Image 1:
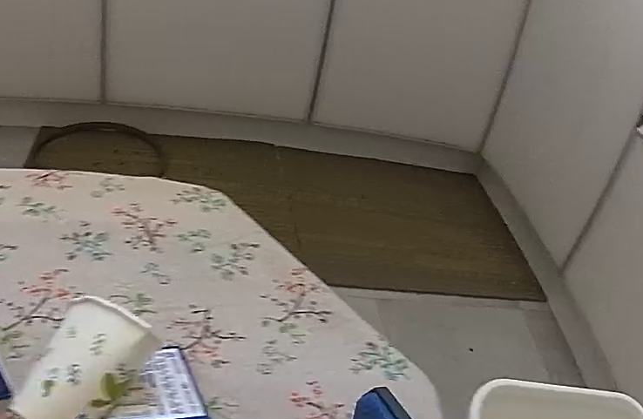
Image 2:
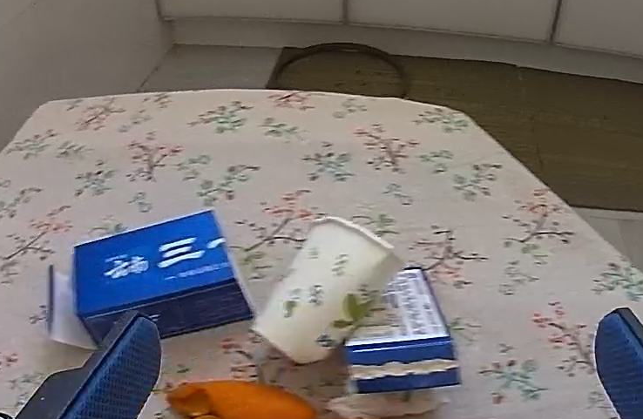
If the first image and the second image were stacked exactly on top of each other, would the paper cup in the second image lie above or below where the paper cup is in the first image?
Above
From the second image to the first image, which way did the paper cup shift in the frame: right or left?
Left
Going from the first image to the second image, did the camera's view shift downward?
Yes
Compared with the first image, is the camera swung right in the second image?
No
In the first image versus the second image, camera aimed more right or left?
Right
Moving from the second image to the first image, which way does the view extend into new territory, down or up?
Up
